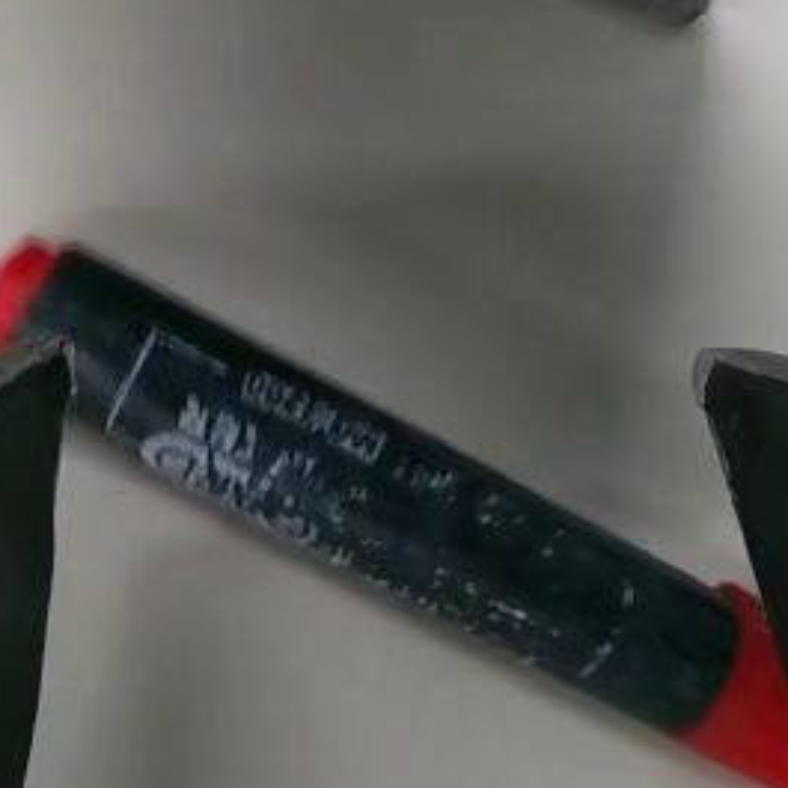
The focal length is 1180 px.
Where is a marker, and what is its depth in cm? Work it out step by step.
Pixel: (394, 509)
Endpoints: (387, 599), (462, 453)
Size in the image = √((462 - 387)² + (599 - 453)²) = 164 px
True size ≈ 2.0 cm
Depth = focal length × true size / size in the image = 1180 × 2.0 / 164 = 14.4 cm
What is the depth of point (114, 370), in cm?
13.6
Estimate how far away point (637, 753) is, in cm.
14.5
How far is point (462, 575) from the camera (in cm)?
13.8
